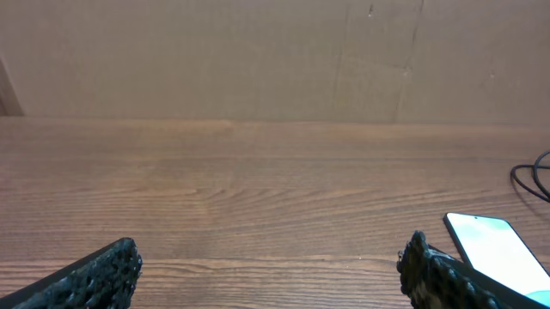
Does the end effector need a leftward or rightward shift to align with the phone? Right
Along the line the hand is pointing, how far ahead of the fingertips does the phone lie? Around 16.1 cm
